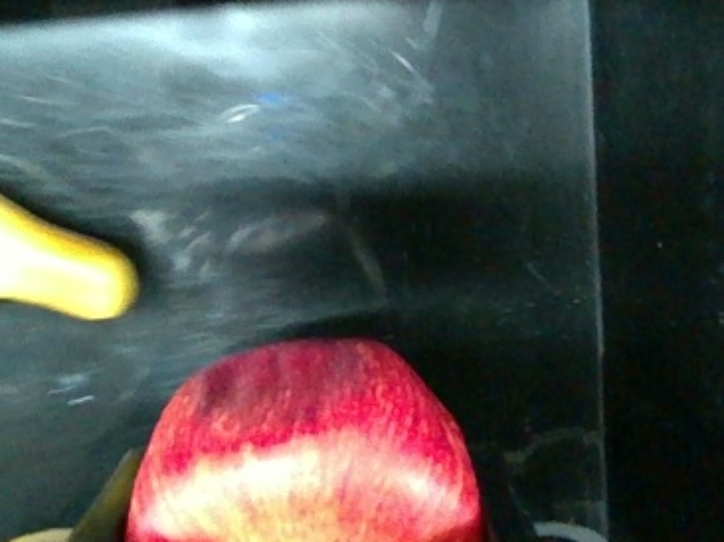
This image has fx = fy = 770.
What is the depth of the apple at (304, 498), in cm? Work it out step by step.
Real size ~ 6.1 cm
Endpoints: (131, 498), (481, 498)
Size in the image = 481 - 131 = 350 px
Depth = focal length * real size / size in the image = 770 * 6.1 / 350 = 13.4 cm
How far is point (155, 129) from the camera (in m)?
0.20
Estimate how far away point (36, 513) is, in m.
0.22
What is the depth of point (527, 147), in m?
0.21
